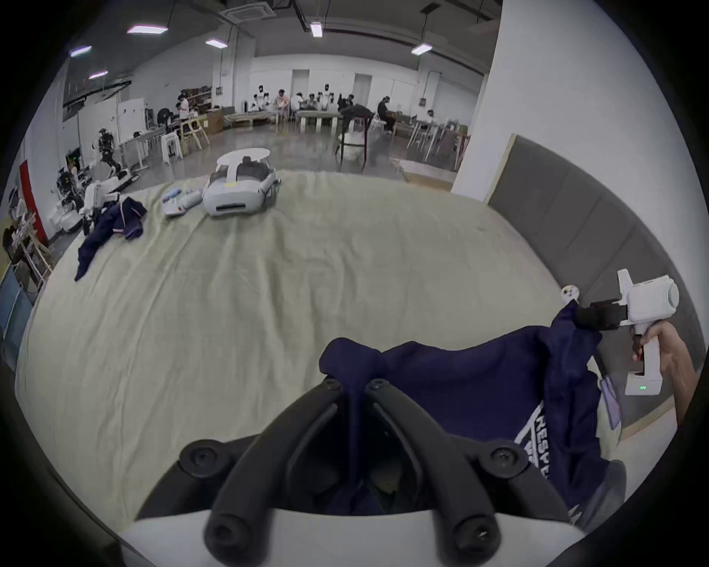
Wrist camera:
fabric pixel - <452, 388>
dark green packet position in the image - not in this picture
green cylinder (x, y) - no green cylinder visible
